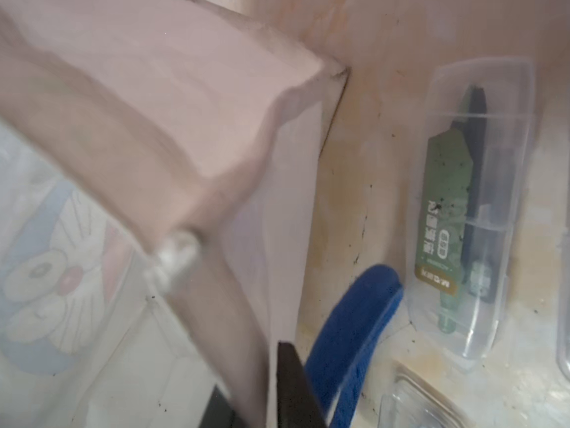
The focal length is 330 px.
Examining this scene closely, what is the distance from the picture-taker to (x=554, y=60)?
0.457ft

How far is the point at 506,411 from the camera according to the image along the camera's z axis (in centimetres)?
17.8

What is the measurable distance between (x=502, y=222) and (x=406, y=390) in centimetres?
11.6

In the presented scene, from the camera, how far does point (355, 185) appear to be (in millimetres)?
231

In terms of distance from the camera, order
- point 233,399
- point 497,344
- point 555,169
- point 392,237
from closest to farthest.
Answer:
point 233,399 → point 555,169 → point 497,344 → point 392,237

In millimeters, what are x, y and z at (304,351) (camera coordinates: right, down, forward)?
(14, 110, 306)

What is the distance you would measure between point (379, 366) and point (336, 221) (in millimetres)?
93

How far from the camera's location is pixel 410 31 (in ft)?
0.601

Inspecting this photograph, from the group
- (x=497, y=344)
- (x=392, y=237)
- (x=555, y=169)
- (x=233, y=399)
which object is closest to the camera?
(x=233, y=399)

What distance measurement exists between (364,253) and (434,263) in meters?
0.048

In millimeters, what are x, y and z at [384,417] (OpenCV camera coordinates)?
(64, 123, 242)

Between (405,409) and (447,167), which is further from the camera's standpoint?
(405,409)

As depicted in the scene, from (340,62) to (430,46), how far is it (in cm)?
6.3

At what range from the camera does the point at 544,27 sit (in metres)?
0.140

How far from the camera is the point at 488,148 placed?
163 millimetres

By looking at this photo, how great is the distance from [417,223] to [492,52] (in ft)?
0.284

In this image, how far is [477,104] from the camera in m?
0.164

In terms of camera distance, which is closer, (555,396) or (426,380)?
(555,396)

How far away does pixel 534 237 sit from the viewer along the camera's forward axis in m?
0.156

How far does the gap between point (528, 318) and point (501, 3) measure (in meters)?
0.130

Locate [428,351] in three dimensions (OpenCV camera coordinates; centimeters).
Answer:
(7.9, 7.1, 20.7)

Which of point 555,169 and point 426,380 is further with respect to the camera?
point 426,380

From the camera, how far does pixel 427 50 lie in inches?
6.99
